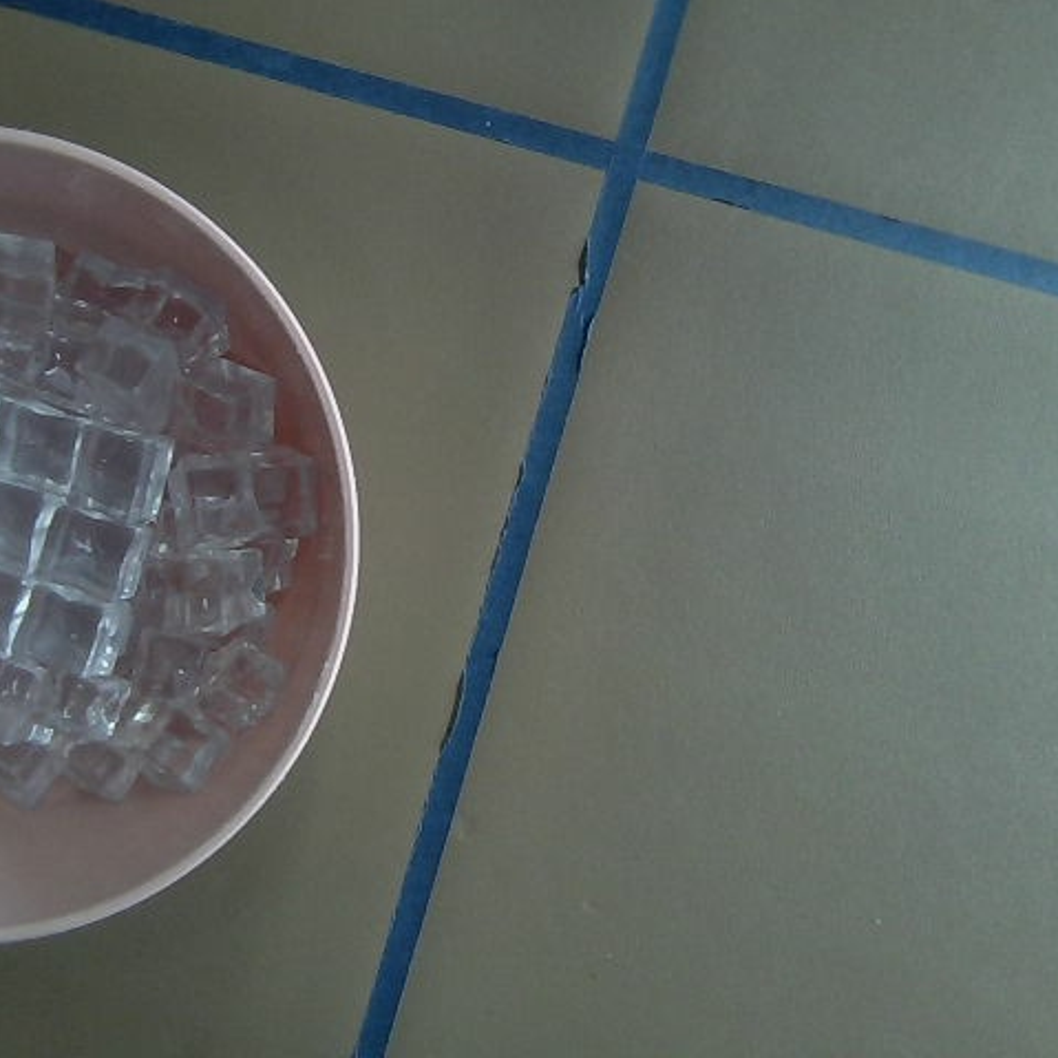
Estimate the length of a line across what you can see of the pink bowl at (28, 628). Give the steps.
Actual span ≈ 20.0 cm
Edges: (28, 133), (28, 937)
Span in the image = 937 − 133 = 804 px
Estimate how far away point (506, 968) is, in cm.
34.4
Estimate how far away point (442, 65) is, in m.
0.338
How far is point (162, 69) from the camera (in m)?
0.340
